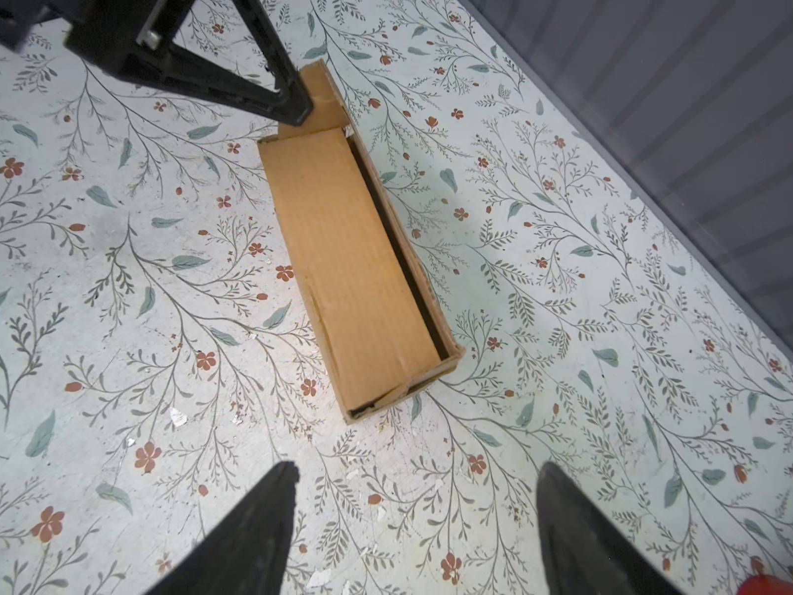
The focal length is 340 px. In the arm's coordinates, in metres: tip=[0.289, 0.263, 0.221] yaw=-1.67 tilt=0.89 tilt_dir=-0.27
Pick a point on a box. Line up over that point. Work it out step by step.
Box: at (390, 348)
Where the gripper would land: (361, 454)
Error right in the image ≈ -0.001 m
Error up in the image ≈ 0.048 m
Image right, in the arm's axes = (cos(yaw), sin(yaw)) = (cos(-1.67), sin(-1.67)) = (-0.099, -0.995)
Image up, in the arm's axes = (-sin(yaw), cos(yaw)) = (0.995, -0.099)
Move = error right * image right + error up * image up = -0.001 * (-0.099, -0.995) + 0.048 * (0.995, -0.099) = (0.048, -0.004) m
New position = tip + move = (0.289, 0.263) + (0.048, -0.004) = (0.337, 0.259) m
Length of the move = sqrt(0.048^2 + (-0.004)^2) = 0.048 m
Lined up before moving (within 0.02 m)? 0.048 >= 0.02, so no
